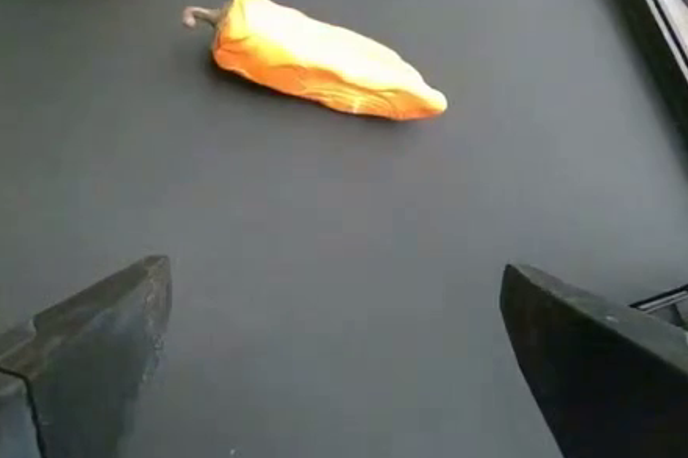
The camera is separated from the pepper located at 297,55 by 239 millimeters.
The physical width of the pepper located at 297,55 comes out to 38 millimeters.
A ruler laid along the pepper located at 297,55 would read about 139 millimeters.
